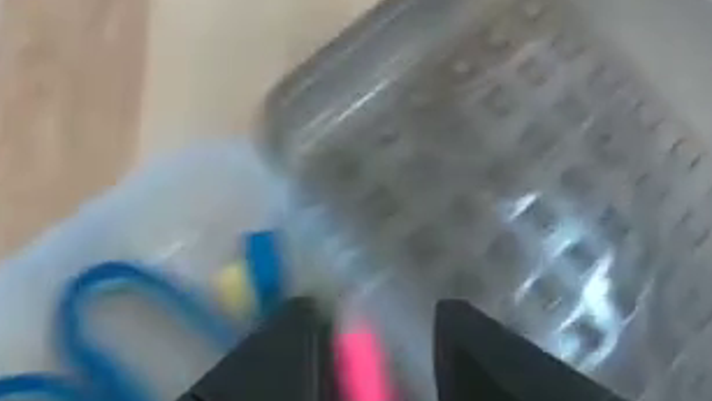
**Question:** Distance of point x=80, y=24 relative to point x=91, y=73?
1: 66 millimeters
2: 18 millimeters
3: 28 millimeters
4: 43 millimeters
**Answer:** 2

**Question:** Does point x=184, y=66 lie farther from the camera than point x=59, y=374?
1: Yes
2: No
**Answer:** 1

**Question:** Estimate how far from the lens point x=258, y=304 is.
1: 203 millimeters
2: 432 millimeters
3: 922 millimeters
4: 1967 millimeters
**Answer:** 1

